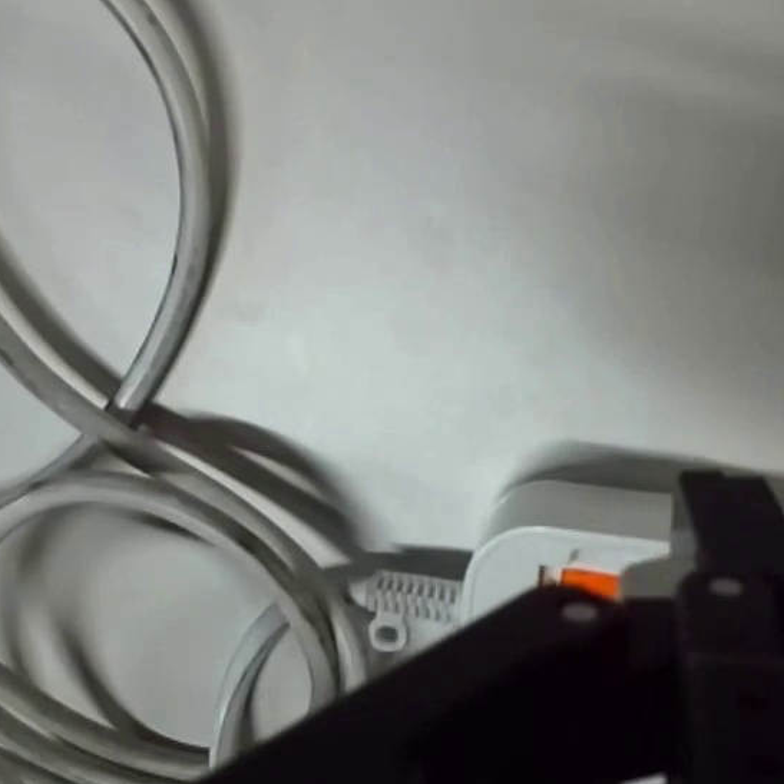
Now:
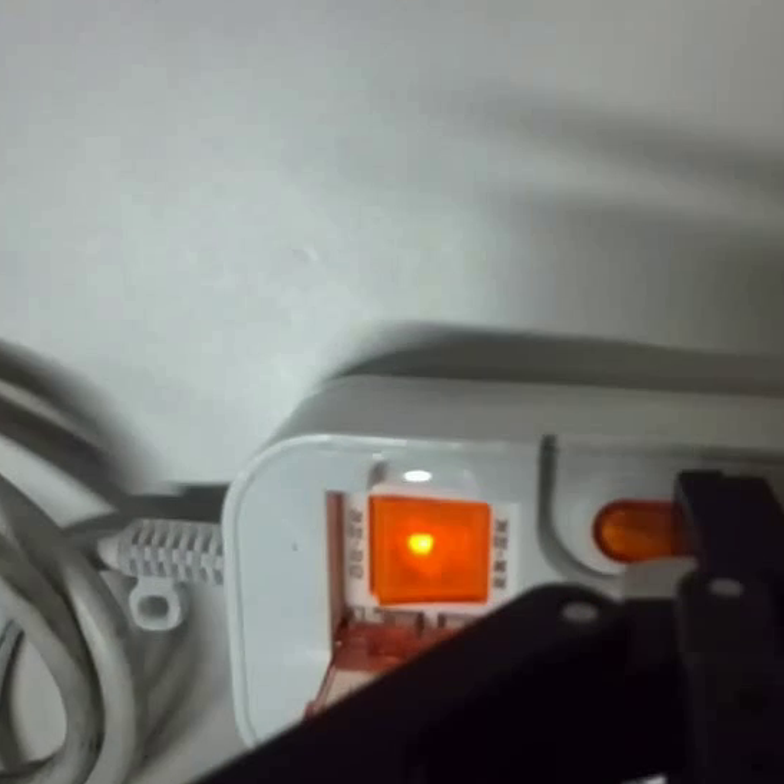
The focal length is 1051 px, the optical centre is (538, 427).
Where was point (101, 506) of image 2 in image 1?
[341, 557]
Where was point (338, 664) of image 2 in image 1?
hidden
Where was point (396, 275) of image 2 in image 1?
[575, 410]
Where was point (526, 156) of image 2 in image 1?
[675, 336]
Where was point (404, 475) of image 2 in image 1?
[591, 556]
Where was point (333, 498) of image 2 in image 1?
[540, 569]
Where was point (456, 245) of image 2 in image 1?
[620, 392]
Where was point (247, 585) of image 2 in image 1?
hidden
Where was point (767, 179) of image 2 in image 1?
out of view
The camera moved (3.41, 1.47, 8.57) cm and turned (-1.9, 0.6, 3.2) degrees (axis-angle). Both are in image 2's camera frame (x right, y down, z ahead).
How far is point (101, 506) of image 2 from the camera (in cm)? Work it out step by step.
Same point in image 1: (341, 557)
Lens distortion: small
Without the rotation = (341, 557) rotated by (1.9, -0.6, -3.2) degrees = (337, 533)
Disparity in x = 337 - 101 = 236 px
Pixels from centre = 337 - 538 = -201 px
Depth = (focal length * move right - pixels from centre * move ahead) / disparity = (1051 * 3.41 - (-201) * 8.57) / 236 = (3583.91 - (-1722.57)) / 236 = 5306.48 / 236 = 22.5 cm
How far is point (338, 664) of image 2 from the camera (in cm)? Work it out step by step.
Same point in image 1: hidden, so can't triangulate
Estimated depth ~ 18.4 cm
